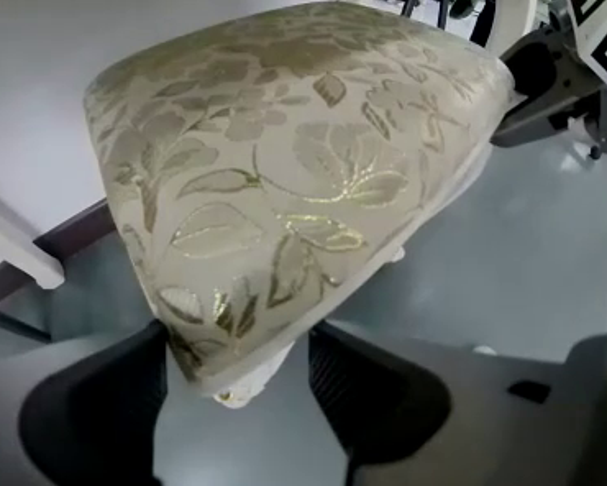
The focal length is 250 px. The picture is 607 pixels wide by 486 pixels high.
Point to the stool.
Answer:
(284, 166)

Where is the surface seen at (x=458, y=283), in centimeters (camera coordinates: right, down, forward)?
(33.9, 9.2, 53.2)

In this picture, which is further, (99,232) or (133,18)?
(99,232)

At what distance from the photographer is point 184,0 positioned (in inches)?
10.87

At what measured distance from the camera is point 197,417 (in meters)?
0.372

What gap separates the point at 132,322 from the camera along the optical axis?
408 mm

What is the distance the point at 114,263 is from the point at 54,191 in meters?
0.204

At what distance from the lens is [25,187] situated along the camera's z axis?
0.263 meters

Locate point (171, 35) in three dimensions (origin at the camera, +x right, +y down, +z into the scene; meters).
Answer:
(-0.218, -0.375, 0.306)

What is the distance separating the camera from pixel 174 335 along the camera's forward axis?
77 mm

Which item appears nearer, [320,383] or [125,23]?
[320,383]

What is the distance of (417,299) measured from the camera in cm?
50.7

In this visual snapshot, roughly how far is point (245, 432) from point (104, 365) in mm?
442

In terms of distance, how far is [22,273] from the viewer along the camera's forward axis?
337 millimetres

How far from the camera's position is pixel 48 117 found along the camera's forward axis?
0.763 ft

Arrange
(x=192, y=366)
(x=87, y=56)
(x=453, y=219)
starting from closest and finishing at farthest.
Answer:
(x=192, y=366) → (x=87, y=56) → (x=453, y=219)

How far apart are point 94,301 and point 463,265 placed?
810 millimetres

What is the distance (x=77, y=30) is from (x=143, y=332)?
1.510 ft
